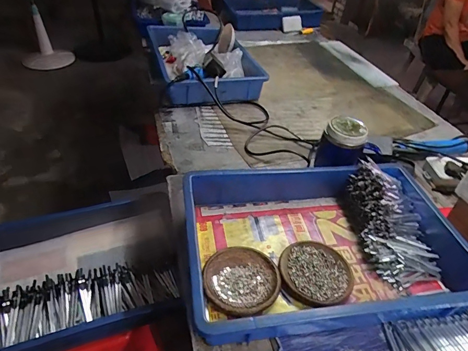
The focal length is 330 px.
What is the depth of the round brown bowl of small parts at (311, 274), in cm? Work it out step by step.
Endpoints: (280, 274), (353, 274)
Real size ≈ 11.7 cm
Size in the image = 353 − 280 = 73 px
Depth = focal length × real size / size in the image = 330 × 11.7 / 73 = 52.9 cm
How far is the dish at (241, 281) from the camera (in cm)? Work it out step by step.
Endpoints: (202, 281), (281, 281)
Real size ≈ 12.0 cm
Size in the image = 281 − 202 = 79 px
Depth = focal length × real size / size in the image = 330 × 12.0 / 79 = 50.1 cm
